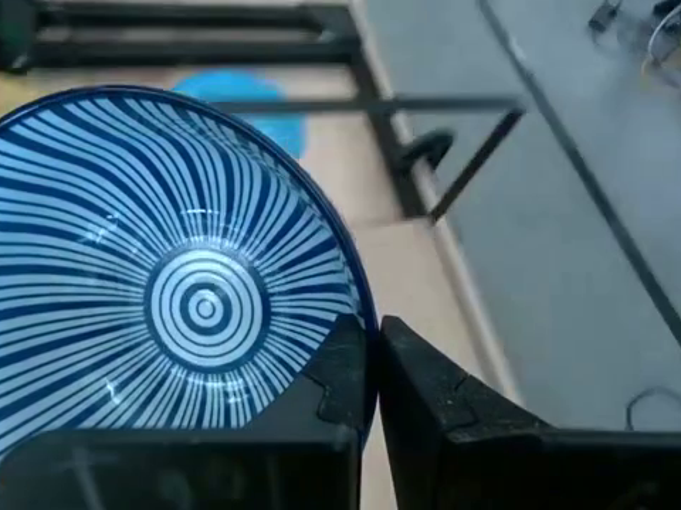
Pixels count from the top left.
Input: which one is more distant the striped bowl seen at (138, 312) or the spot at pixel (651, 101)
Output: The spot at pixel (651, 101)
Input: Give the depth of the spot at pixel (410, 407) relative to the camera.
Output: Approx. 7.1 cm
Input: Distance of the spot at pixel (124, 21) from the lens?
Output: Approx. 45.1 cm
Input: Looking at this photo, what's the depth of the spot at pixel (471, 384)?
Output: Approx. 7.1 cm
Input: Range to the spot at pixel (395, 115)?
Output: Approx. 47.2 cm
